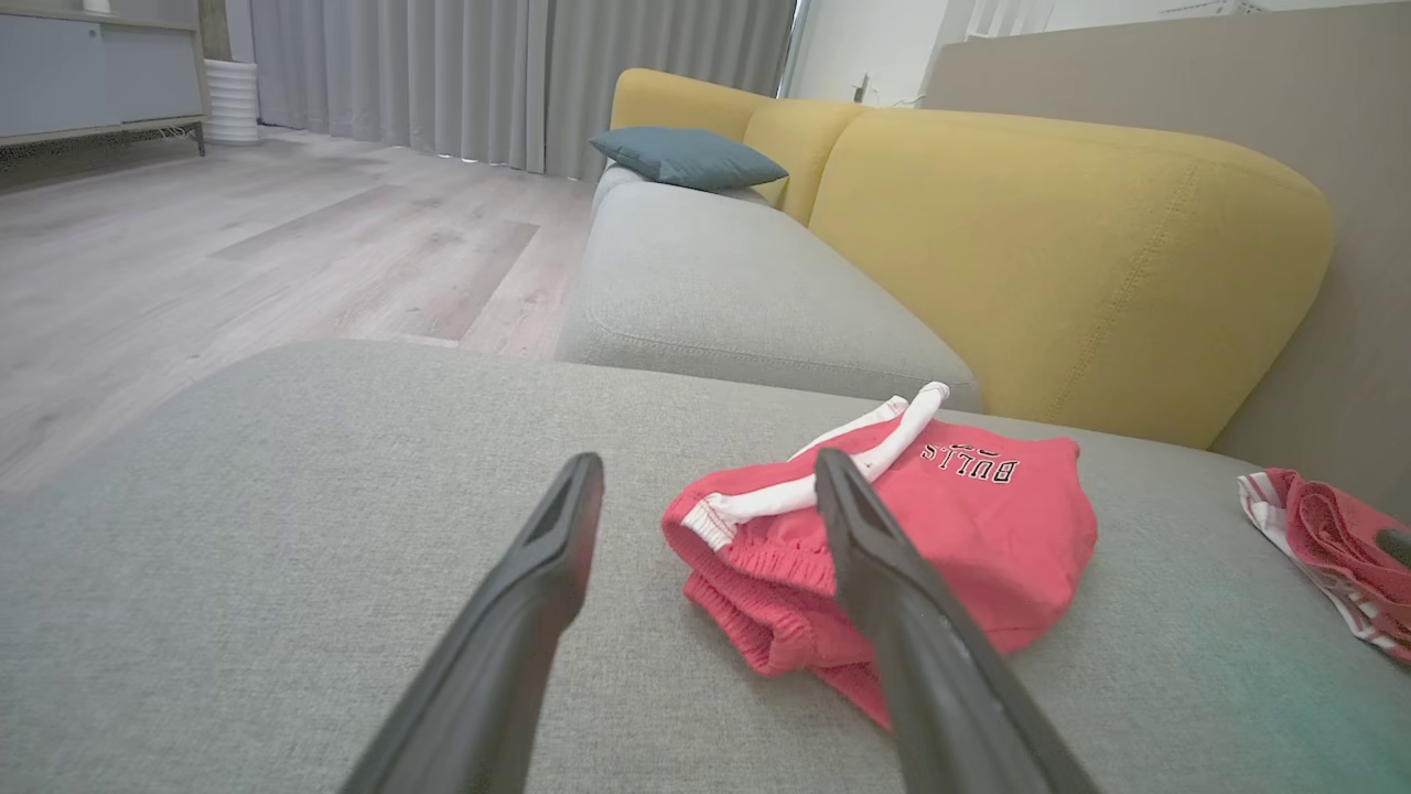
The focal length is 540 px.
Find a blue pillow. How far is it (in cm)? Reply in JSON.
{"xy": [692, 158], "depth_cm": 159.4}
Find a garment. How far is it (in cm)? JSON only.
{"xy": [977, 489], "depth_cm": 33.1}
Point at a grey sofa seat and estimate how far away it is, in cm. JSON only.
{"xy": [247, 560], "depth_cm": 22.2}
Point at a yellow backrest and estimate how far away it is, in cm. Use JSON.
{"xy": [1105, 255], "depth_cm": 61.6}
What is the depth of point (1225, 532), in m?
0.39
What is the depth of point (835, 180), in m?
1.46
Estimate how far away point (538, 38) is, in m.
3.04
